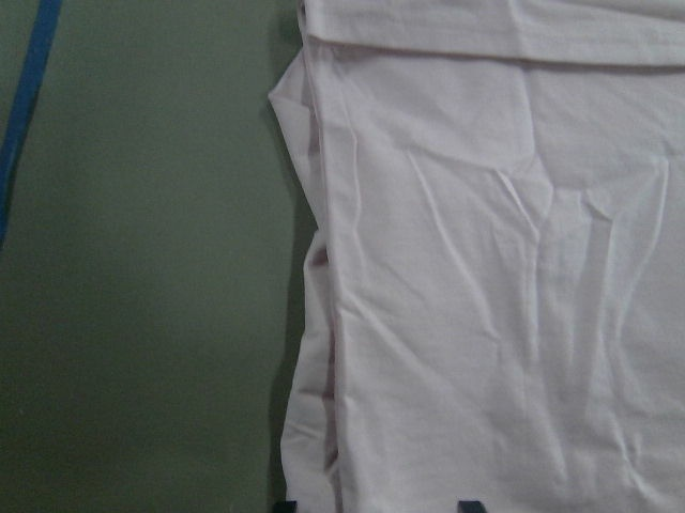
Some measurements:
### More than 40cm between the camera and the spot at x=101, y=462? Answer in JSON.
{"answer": false}

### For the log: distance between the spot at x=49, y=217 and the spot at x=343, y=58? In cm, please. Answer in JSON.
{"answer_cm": 15.2}

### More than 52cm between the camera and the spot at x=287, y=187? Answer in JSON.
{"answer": false}

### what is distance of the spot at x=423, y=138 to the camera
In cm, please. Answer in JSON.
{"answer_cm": 23.6}

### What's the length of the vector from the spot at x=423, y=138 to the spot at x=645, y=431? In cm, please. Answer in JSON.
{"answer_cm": 16.6}

